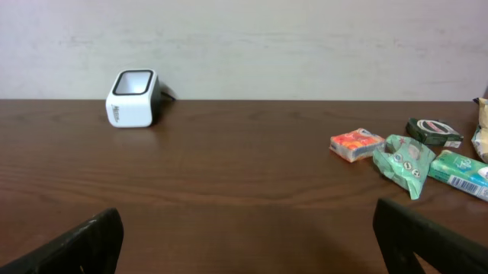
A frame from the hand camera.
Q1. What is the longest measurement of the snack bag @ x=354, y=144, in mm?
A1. Approx. 78 millimetres

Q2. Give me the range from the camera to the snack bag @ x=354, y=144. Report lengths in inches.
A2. Approx. 15.4 inches

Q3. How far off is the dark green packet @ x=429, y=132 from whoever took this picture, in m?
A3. Approx. 0.432 metres

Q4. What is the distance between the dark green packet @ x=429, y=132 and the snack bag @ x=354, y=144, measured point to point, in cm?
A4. Approx. 15.9 centimetres

